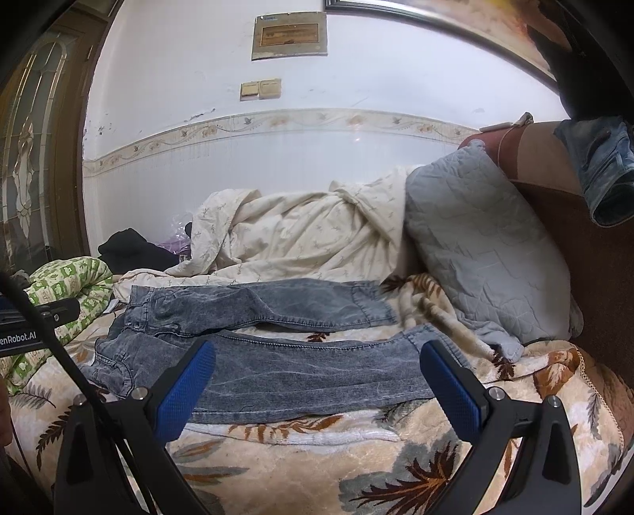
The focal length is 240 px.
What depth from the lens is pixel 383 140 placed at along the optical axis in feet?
2.780

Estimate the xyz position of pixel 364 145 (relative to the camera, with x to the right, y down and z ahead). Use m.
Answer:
(0.190, -0.500, 0.858)

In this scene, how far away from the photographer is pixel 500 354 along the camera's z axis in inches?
12.44

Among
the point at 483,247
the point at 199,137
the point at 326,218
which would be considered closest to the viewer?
the point at 483,247

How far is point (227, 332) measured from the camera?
425 millimetres

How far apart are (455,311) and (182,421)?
0.508m

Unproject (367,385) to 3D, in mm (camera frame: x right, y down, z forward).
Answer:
(69, 152, 299)

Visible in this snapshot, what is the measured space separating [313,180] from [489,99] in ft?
3.308

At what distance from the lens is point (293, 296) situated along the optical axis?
20.03 inches

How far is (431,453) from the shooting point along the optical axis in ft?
0.633

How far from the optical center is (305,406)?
0.862 feet

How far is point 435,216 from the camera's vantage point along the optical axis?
1.876 feet

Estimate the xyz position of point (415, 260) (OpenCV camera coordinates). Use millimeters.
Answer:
(272, -33, 630)

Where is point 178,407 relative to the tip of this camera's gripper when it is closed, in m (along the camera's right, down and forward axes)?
(-0.052, 0.013, -0.061)

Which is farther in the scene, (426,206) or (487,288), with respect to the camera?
(426,206)

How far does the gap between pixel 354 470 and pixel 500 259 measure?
49.9 centimetres

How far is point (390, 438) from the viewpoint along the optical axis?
0.704 feet

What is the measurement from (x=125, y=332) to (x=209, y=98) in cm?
96.9

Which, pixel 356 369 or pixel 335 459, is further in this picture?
pixel 356 369

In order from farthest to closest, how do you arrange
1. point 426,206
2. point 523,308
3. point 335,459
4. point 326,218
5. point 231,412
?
1. point 326,218
2. point 426,206
3. point 523,308
4. point 231,412
5. point 335,459

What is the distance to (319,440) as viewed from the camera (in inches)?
8.58

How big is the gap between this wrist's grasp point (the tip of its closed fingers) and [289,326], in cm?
33.1

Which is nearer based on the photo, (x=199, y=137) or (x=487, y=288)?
(x=487, y=288)

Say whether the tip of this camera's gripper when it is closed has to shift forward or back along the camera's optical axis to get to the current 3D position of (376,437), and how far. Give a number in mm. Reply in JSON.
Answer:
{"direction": "forward", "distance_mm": 87}

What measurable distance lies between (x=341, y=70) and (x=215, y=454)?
3.930 ft

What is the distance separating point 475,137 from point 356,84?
51.8 cm

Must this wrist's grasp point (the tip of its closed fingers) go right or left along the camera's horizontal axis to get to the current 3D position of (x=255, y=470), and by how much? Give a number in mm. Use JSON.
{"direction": "left", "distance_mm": 65}
